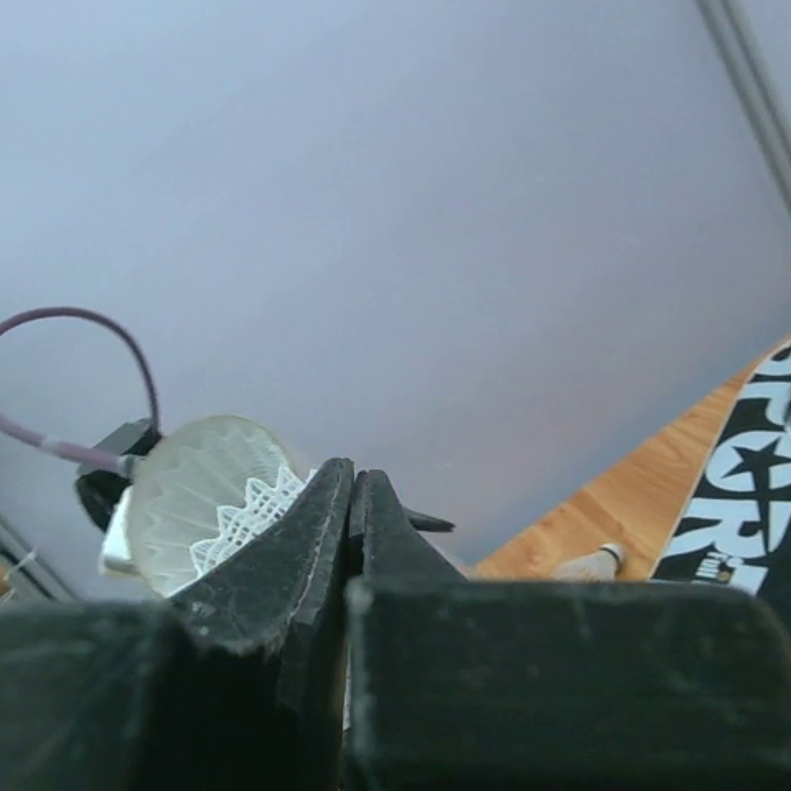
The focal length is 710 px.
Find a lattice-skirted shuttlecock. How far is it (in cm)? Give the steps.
Location: (243, 518)
Opposite edges: (193, 565), (293, 471)
Apparent size = sqrt((293 - 193)**2 + (565 - 471)**2) = 137 px
Real size ~ 4.4 cm
Distance = focal length * real size / apparent size = 710 * 4.4 / 137 = 22.8 cm
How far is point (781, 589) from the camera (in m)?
0.57
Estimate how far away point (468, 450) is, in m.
0.88
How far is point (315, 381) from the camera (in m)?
0.83
